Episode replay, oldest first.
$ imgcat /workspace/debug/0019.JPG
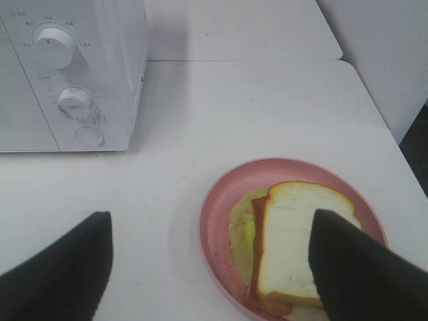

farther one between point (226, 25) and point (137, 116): Point (226, 25).
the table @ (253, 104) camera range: 23 inches.
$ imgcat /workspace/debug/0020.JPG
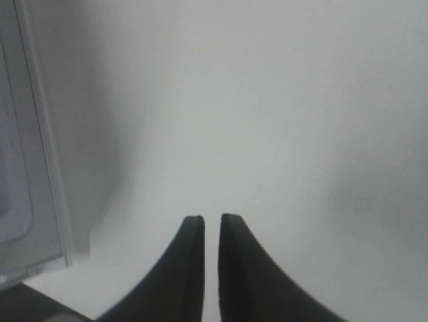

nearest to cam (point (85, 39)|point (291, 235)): Point (291, 235).
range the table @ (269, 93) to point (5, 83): 9 inches.
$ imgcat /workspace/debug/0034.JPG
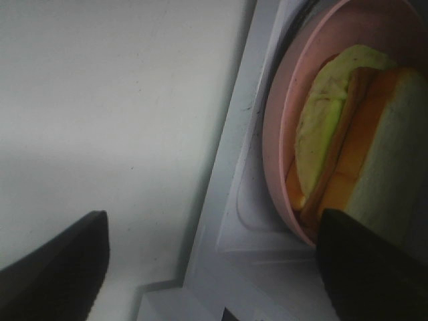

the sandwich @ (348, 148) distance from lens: 10 inches.
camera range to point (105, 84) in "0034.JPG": 9 inches.
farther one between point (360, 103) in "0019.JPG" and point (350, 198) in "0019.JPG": Point (360, 103) in "0019.JPG".
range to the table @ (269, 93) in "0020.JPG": 9 inches.
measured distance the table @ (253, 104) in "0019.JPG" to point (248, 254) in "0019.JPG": 11 inches.
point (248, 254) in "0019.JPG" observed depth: 15 inches.
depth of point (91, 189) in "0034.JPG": 9 inches.
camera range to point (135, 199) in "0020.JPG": 11 inches.
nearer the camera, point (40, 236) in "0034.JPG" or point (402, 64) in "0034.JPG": Point (40, 236) in "0034.JPG".
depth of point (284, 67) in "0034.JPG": 9 inches.
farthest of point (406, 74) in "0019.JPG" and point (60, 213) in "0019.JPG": Point (406, 74) in "0019.JPG".
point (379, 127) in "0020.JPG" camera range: 9 inches.
